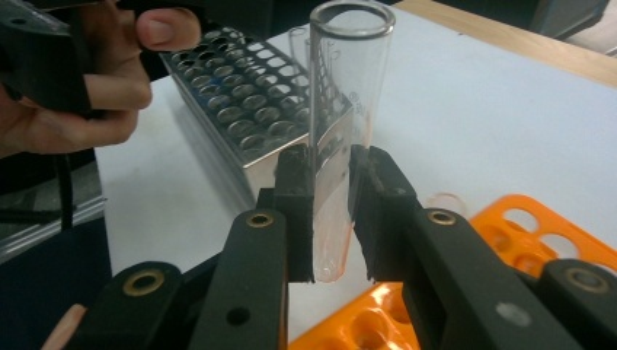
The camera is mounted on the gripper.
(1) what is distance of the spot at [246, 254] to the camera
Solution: The depth is 62 millimetres.
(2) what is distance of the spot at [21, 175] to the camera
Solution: The depth is 1204 millimetres.
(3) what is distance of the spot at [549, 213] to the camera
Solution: The depth is 185 millimetres.
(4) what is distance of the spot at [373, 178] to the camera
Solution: The depth is 79 millimetres.
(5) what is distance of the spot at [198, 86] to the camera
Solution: The depth is 293 millimetres.
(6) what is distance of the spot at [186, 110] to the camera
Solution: The depth is 402 millimetres.
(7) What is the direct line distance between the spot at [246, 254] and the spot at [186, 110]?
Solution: approx 382 millimetres
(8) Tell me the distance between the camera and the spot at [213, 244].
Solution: 262 millimetres from the camera.
